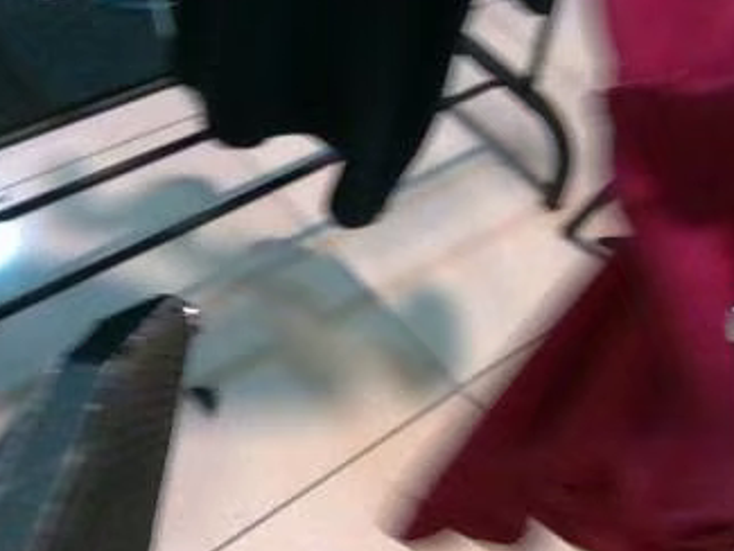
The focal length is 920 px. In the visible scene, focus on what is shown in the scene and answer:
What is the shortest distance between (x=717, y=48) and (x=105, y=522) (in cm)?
16.1

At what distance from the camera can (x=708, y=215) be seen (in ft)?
0.63

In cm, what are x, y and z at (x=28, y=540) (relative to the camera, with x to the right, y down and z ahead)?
(-2.5, 2.0, 7.1)

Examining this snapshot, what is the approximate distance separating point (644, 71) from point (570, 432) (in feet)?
0.41

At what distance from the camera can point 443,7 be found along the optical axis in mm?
740

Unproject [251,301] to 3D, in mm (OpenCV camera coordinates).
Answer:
(-131, 28, 1073)

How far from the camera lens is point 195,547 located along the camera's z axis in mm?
888

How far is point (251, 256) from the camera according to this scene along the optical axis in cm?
111.7

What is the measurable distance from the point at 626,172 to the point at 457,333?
88.1 cm

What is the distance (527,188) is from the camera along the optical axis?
4.141 ft

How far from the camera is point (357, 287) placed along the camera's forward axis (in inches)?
43.45

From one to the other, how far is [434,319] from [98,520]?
1.02 m

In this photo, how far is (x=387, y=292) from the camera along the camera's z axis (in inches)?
43.73

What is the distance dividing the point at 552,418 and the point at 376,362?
753mm

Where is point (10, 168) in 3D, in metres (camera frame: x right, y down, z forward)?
(-0.437, -0.133, 1.143)

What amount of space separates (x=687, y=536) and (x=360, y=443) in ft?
2.33

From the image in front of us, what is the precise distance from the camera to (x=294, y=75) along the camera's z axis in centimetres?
83.7

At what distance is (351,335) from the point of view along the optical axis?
105.8cm
